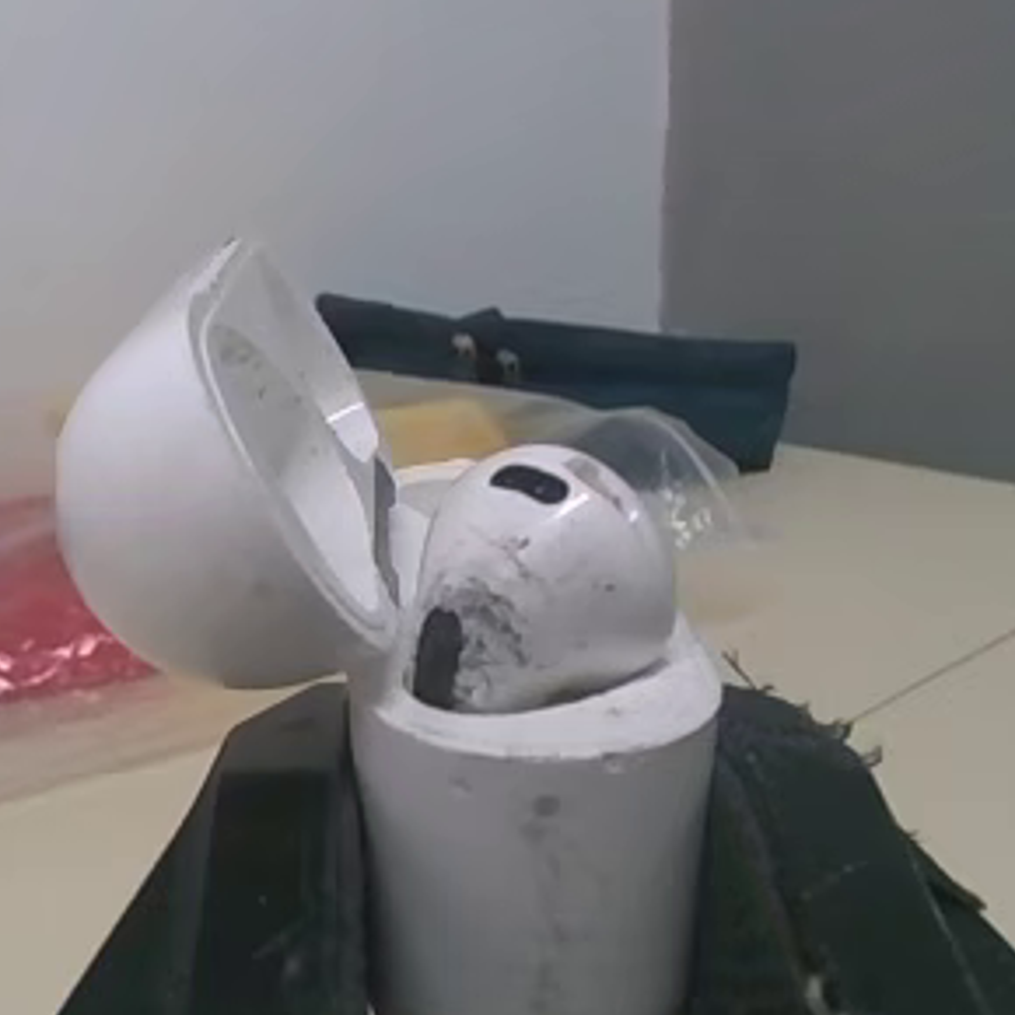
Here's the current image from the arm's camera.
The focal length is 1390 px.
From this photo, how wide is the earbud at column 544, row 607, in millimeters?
I'd put it at 14 millimeters.
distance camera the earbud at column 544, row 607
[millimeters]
It's 71 millimeters away.
